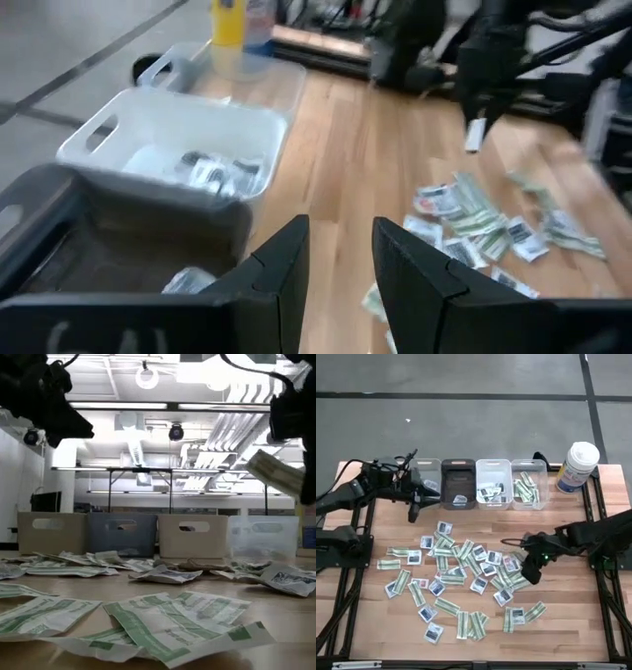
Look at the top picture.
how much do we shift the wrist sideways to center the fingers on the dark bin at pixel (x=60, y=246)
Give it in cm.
left 25.7 cm
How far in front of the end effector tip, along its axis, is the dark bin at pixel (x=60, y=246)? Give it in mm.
about 164 mm
